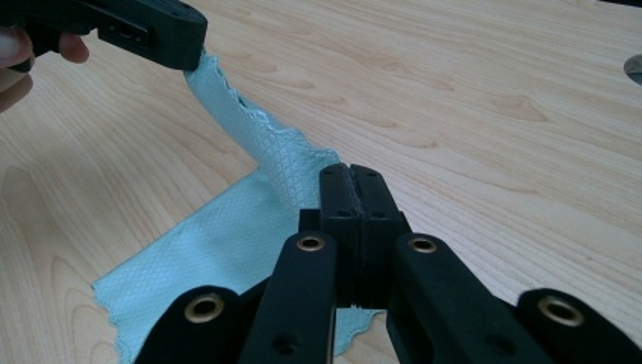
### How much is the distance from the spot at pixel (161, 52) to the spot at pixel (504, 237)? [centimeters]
19 centimeters

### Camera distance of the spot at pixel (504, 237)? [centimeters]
18 centimeters

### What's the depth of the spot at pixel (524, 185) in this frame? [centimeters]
19 centimeters

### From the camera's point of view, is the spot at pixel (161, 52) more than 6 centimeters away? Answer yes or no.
yes

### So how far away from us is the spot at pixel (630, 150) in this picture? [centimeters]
20 centimeters

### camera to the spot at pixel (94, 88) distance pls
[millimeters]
339 millimeters

